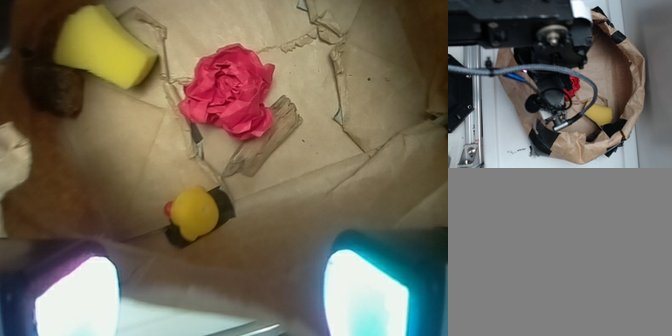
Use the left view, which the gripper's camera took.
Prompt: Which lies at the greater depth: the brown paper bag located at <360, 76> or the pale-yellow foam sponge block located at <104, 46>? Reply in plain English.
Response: Measured from the camera, the farther of the brown paper bag located at <360, 76> and the pale-yellow foam sponge block located at <104, 46> is the brown paper bag.

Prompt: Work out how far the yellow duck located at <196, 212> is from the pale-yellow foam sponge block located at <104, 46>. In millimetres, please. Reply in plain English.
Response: The yellow duck located at <196, 212> and the pale-yellow foam sponge block located at <104, 46> are 121 mm apart.

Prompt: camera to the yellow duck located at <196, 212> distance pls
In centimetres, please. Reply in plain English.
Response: The yellow duck located at <196, 212> sits 19.3 cm from the camera.

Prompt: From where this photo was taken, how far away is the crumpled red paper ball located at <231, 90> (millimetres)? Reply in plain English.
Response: Relative to the camera, the crumpled red paper ball located at <231, 90> sits at a depth of 161 mm.

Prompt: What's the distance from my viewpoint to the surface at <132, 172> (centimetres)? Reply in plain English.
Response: The surface at <132, 172> lies at roughly 20.8 cm from the camera.

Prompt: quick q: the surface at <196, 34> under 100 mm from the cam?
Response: no

